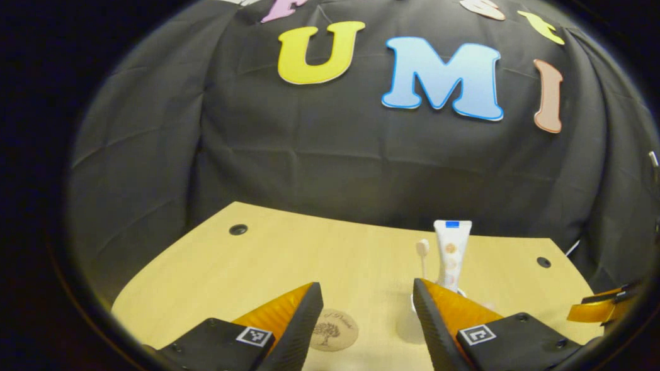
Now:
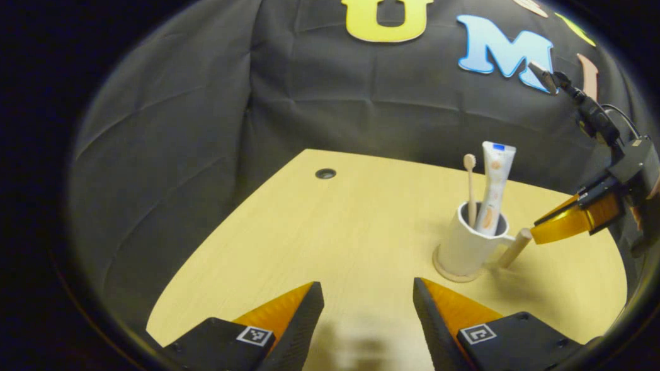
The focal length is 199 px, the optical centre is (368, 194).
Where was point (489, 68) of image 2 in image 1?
[416, 101]
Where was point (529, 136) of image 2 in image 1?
[466, 179]
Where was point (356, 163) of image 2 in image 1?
[270, 219]
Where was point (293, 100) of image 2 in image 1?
[230, 149]
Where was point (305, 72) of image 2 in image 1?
[240, 121]
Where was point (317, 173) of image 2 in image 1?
[231, 229]
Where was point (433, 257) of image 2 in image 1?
hidden
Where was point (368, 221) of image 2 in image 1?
[252, 285]
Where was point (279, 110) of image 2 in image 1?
[220, 158]
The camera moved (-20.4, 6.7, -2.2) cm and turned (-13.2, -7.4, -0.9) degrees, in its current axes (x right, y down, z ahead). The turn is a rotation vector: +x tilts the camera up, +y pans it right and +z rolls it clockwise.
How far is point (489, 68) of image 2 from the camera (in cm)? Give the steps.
Match in image 1: (416, 101)
Lens distortion: too large to triangulate
Depth by eye ≈ 49.4 cm
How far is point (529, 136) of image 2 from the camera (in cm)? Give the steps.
Match in image 1: (466, 179)
Lens distortion: too large to triangulate
Depth by eye ≈ 57.3 cm
